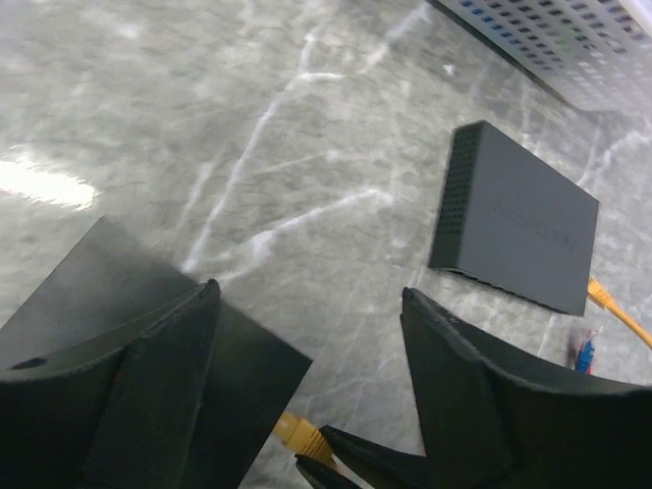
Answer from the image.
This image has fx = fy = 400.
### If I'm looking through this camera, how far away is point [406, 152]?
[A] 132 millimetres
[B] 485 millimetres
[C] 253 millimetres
C

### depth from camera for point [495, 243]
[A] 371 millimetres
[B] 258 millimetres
B

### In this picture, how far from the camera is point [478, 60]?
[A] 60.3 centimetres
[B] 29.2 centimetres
B

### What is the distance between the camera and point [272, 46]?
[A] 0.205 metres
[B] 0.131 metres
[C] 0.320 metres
A

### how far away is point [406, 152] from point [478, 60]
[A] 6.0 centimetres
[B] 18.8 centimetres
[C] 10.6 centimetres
C

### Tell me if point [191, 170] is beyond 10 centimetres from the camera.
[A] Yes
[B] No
A

